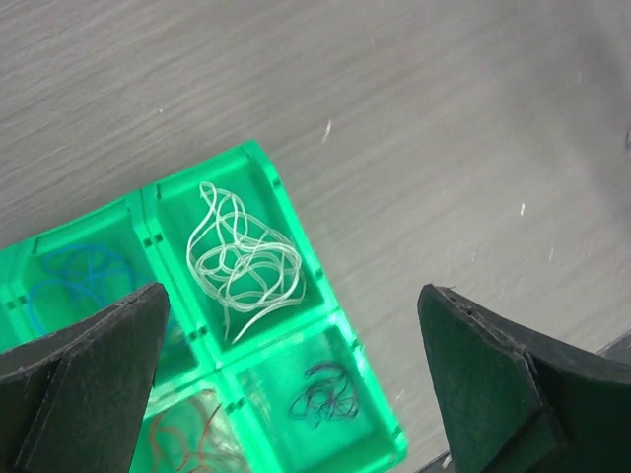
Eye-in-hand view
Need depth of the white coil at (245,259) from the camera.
Approx. 42.9 centimetres

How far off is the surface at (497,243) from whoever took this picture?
Approx. 48.8 centimetres

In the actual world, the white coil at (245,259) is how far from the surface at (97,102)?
Approx. 22.4 centimetres

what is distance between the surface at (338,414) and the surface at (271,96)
Approx. 35.0 centimetres

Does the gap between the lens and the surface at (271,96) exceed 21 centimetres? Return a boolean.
True

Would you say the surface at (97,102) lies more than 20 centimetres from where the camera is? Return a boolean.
True

